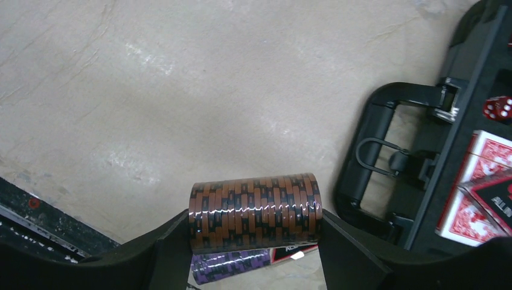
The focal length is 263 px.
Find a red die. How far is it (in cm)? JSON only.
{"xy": [498, 109], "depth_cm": 21.6}
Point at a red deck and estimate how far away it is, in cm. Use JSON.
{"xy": [469, 213], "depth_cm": 20.9}
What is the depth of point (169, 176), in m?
0.251
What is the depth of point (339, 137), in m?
0.257
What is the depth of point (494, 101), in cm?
21.7
